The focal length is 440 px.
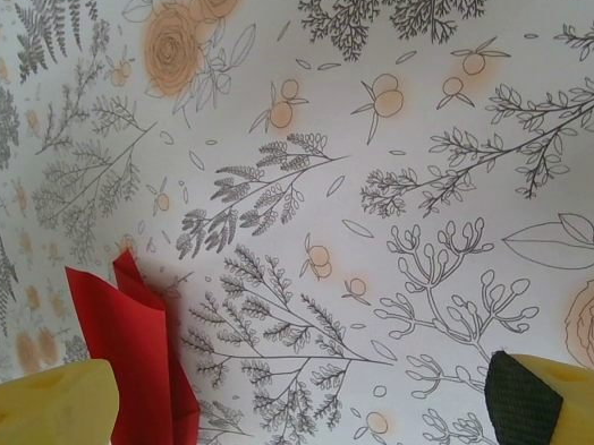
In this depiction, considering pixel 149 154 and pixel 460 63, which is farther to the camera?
pixel 149 154

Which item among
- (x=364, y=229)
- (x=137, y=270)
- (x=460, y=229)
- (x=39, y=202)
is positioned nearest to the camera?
(x=460, y=229)

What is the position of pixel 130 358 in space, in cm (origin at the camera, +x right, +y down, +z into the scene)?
(-8.9, 7.3, 23.8)

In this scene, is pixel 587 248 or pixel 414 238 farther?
pixel 414 238

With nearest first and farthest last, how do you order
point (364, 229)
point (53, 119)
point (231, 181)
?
point (364, 229) → point (231, 181) → point (53, 119)

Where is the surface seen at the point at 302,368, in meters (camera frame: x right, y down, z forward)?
(0.002, 0.064, 0.194)

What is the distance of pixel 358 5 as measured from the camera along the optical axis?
0.512ft

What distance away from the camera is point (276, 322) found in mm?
200

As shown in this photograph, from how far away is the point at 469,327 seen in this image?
149 millimetres

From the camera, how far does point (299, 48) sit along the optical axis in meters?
0.173

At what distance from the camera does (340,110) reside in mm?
166

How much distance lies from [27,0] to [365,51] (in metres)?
0.260

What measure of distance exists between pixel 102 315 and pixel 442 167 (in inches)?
7.66

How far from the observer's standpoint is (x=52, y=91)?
0.940ft

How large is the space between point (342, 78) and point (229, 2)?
0.069 meters

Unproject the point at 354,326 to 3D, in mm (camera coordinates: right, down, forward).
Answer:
(23, 41, 176)

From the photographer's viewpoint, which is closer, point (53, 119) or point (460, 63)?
point (460, 63)

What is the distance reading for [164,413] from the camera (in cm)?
23.3

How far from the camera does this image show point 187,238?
8.95 inches

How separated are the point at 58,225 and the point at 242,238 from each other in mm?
172

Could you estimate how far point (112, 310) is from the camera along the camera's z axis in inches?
9.37

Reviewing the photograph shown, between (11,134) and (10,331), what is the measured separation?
16.9cm

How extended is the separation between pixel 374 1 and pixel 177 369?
0.205 meters
